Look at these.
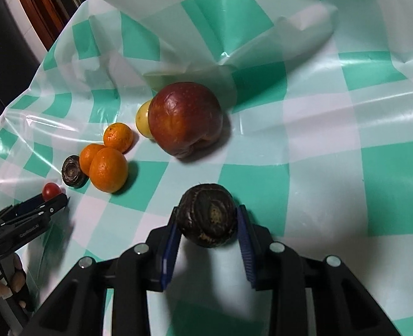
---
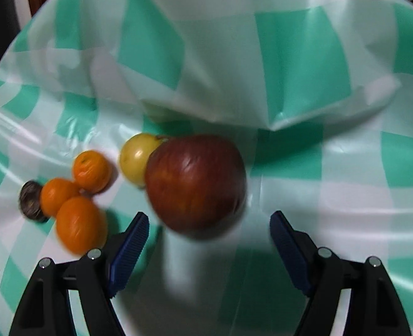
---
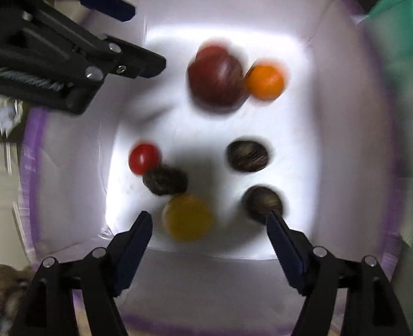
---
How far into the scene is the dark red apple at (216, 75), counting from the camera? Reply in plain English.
Its depth is about 0.165 meters.

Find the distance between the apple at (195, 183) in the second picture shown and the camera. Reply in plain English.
Approximately 0.093 meters.

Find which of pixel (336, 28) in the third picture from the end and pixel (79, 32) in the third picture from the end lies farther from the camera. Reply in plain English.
Farther: pixel (79, 32) in the third picture from the end

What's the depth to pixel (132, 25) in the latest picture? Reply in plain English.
0.174 meters from the camera.

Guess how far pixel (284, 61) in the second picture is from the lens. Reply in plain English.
Close to 0.074 meters.

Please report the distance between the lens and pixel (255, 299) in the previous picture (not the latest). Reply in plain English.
It's 0.098 meters away.

